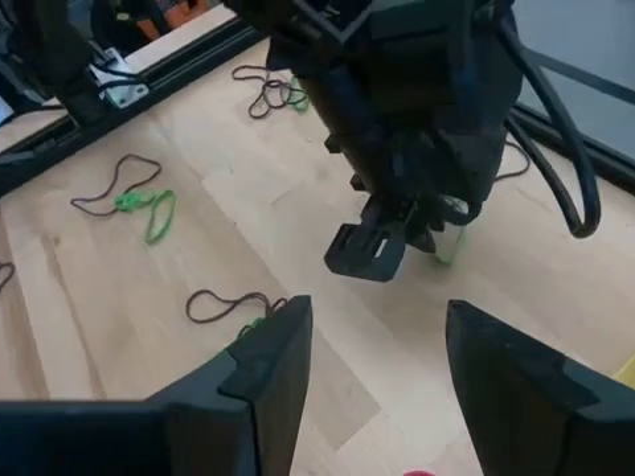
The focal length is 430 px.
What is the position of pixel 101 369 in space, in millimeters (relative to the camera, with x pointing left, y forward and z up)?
(205, 416, -125)

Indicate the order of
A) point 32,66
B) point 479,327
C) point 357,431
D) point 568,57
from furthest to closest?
point 568,57
point 32,66
point 357,431
point 479,327

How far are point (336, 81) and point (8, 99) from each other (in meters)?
2.602

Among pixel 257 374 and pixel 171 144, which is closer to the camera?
pixel 257 374

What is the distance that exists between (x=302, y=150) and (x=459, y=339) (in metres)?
0.452

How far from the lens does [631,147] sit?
1.462m

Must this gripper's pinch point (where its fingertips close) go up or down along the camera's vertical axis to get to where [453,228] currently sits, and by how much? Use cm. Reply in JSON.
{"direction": "up", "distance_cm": 2.9}

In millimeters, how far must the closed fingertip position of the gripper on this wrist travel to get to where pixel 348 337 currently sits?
271

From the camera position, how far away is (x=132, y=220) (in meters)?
0.526

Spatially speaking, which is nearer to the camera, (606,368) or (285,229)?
(606,368)

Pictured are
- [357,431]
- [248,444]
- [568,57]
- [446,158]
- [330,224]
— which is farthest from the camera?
[568,57]

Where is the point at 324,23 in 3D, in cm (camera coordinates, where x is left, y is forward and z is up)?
(-0.4, 21.4, 10.7)

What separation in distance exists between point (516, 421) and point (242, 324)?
0.353 meters

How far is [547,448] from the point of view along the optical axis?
6.2 cm

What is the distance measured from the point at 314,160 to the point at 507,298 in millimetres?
266

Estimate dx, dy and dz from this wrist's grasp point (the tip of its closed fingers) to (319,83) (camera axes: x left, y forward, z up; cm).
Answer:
(1.5, 14.3, 10.9)

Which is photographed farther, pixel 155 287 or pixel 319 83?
pixel 155 287

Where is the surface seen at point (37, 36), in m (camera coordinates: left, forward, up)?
(0.302, 0.478, 0.218)

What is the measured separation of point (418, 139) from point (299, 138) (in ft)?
0.909

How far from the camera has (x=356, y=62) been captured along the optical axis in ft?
0.781

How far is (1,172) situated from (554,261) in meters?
0.688

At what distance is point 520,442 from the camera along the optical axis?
0.069 meters

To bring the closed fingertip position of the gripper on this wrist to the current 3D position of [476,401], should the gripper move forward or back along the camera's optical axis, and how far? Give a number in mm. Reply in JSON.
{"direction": "back", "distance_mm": 23}

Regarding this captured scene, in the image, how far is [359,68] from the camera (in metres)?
0.240

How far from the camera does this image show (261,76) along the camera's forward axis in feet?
2.091

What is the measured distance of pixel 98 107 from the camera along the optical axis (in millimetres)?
629

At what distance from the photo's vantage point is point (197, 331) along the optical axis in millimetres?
413
